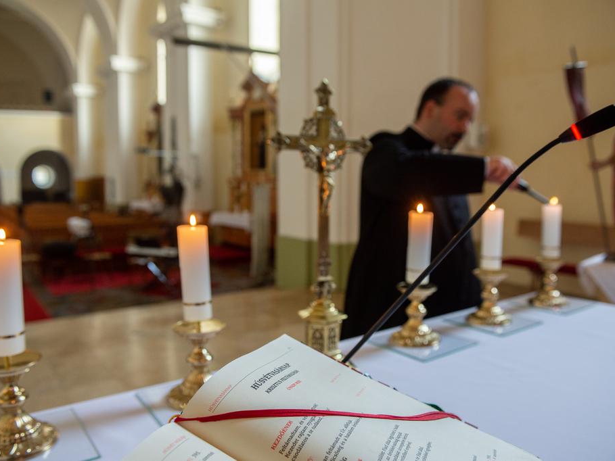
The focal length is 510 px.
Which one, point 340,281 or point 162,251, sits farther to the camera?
point 162,251

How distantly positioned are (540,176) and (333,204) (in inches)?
81.0

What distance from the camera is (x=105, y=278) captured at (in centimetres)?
723

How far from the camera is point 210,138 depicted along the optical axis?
9.99m

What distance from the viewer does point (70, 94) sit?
63.5 ft

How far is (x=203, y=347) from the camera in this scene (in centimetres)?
111

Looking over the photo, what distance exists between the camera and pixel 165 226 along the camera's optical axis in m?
8.03

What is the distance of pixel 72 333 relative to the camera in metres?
4.11

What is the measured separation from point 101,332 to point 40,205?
42.6 ft

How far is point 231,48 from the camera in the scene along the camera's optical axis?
7.03m

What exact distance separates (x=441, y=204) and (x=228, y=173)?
8.38 metres

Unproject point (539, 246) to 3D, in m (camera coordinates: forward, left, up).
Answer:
(5.22, -2.37, -0.16)

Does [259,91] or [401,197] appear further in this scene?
[259,91]

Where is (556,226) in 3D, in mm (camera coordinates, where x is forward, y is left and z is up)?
(1891, -922, 16)

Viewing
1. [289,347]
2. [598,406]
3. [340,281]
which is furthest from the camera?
[340,281]

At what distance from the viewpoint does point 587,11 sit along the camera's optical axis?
15.1 feet

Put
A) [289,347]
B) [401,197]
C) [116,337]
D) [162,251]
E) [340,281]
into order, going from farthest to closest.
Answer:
1. [162,251]
2. [340,281]
3. [116,337]
4. [401,197]
5. [289,347]

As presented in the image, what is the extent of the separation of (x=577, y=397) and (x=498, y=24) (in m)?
5.02

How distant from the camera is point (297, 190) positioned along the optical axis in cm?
525

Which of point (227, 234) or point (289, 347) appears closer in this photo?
point (289, 347)

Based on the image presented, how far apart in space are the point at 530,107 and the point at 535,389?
4575 mm

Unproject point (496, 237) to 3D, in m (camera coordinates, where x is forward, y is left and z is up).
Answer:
(1.69, -0.63, -0.02)

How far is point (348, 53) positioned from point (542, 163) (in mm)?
2176
